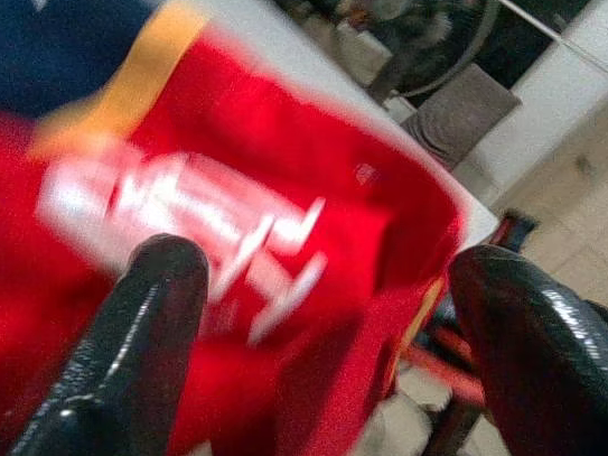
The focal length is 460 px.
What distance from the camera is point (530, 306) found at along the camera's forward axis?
0.243 ft

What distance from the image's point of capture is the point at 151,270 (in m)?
0.08

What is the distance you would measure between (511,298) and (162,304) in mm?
60

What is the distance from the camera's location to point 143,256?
0.09 m

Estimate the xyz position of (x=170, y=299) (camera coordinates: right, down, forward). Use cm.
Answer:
(-2.3, 1.2, 7.6)

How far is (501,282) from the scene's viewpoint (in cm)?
8.5

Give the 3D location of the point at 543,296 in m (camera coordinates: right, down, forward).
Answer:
(0.039, 0.011, 0.074)

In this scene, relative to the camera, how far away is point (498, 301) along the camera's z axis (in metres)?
0.08

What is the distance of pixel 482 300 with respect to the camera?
0.09 metres

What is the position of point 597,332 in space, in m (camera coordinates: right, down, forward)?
(0.043, 0.015, 0.067)

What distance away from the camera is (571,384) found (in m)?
0.06

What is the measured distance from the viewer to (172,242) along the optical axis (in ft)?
0.31

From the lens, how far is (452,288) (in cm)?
10.8
